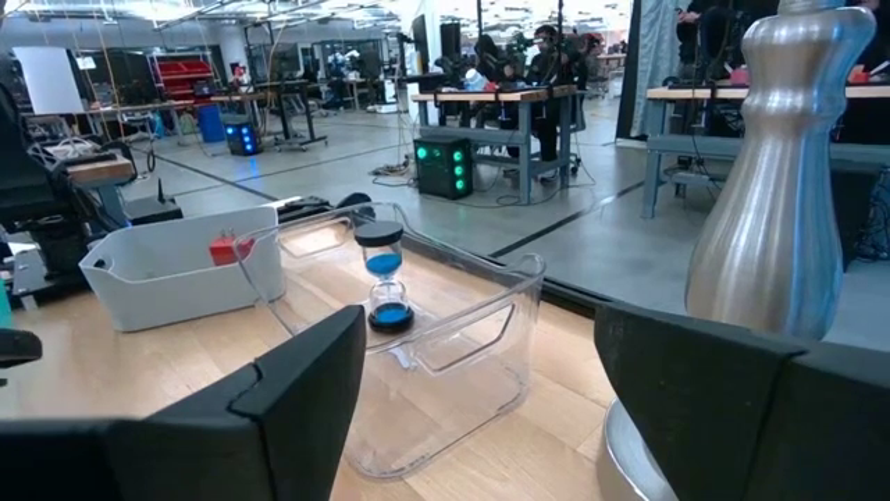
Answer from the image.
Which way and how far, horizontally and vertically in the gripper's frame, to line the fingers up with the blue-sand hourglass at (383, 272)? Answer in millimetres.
68 mm to the left / 114 mm down
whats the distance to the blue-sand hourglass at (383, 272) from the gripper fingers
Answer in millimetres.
322 mm
